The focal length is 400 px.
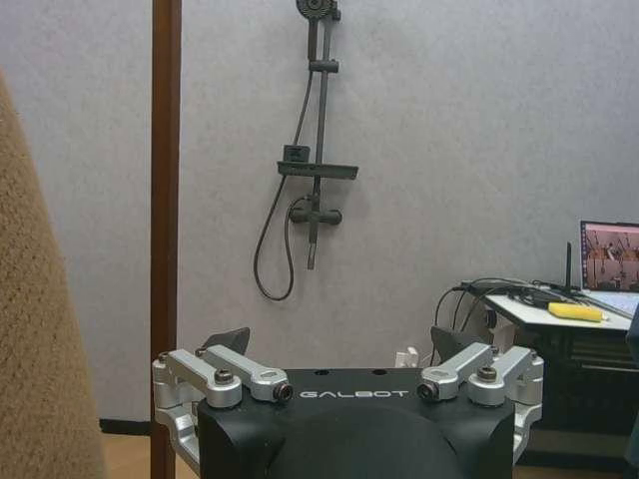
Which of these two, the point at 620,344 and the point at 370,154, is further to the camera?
the point at 370,154

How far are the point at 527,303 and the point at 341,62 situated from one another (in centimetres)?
103.4

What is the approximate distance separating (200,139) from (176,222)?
32.06 inches

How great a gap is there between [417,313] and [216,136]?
102.7 centimetres

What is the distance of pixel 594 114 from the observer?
4.673 feet

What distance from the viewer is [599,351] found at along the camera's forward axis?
1070mm

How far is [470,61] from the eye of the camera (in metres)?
1.415

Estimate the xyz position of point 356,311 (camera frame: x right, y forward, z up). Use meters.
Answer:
(0.137, 1.534, -0.260)

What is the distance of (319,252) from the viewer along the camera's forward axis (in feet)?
4.961

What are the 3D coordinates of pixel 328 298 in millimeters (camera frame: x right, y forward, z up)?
(28, 1531, -209)

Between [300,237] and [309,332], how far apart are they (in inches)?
14.99

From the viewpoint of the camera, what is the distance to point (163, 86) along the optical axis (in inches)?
27.61

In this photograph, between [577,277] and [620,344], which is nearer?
[620,344]

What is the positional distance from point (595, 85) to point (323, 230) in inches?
44.04

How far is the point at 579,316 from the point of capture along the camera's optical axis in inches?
40.62

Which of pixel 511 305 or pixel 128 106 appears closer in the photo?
pixel 511 305

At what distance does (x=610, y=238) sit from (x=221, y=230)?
4.456 feet

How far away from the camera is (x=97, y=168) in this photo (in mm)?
1505

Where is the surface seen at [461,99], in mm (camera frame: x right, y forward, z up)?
(513, 1431, 534)

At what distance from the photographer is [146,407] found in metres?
1.606

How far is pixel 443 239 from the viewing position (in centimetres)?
149.3
